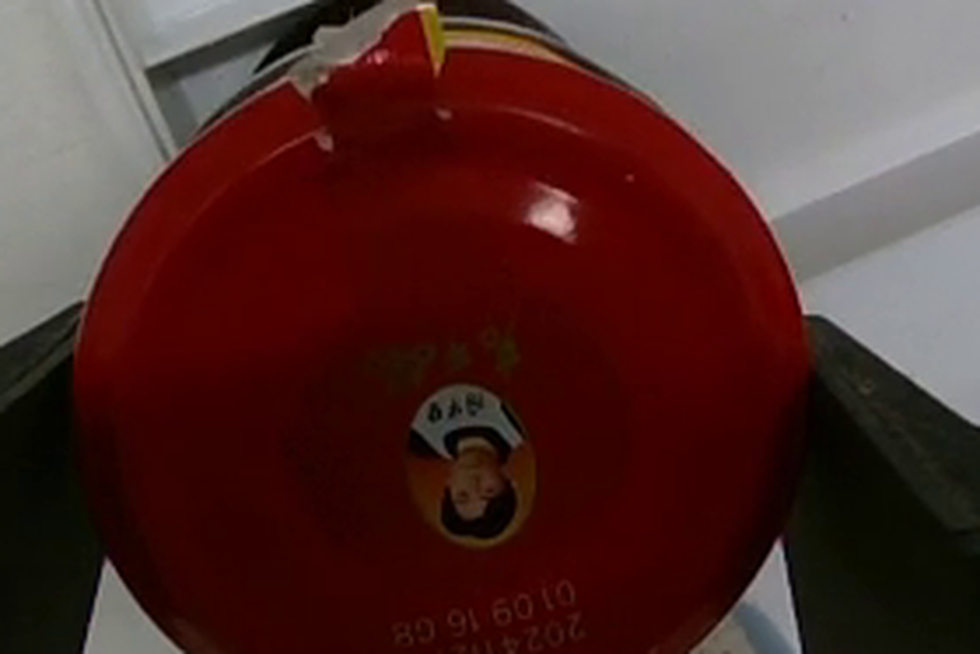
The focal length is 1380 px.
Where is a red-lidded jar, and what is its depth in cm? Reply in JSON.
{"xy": [446, 347], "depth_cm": 11.6}
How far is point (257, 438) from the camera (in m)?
0.117
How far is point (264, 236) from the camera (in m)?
0.114
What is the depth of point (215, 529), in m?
0.118
